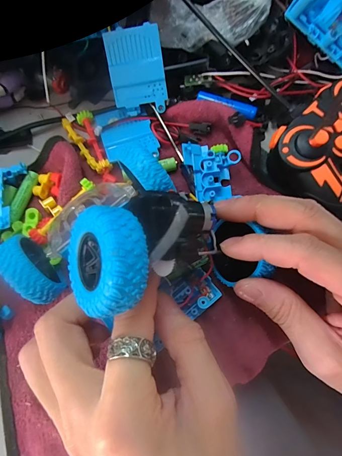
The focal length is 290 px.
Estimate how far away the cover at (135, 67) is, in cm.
22.8
